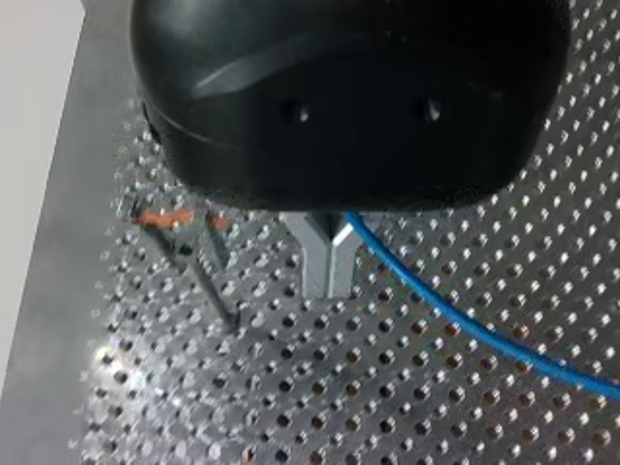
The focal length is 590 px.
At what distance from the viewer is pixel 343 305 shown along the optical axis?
1.224 ft

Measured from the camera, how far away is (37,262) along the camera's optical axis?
385mm

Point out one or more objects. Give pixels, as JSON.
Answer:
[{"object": "blue cable", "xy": [493, 340]}]

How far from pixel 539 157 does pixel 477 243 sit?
0.077 m

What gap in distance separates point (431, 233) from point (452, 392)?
10.1cm

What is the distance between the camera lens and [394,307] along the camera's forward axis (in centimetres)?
37.2

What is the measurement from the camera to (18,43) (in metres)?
0.463

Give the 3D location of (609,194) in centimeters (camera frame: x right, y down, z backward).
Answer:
(19.6, -2.5, -39.8)

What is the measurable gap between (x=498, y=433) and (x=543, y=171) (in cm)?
17.5

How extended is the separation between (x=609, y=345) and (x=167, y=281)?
0.275m

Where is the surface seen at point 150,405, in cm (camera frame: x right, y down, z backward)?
(-9.7, 10.5, -35.0)

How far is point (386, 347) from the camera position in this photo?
0.362m

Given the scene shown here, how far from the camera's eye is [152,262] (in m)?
0.380

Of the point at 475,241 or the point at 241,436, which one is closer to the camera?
the point at 241,436

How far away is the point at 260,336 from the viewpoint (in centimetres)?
36.5

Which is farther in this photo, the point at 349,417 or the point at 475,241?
the point at 475,241

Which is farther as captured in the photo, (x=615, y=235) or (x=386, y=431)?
(x=615, y=235)

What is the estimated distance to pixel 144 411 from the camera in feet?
1.144
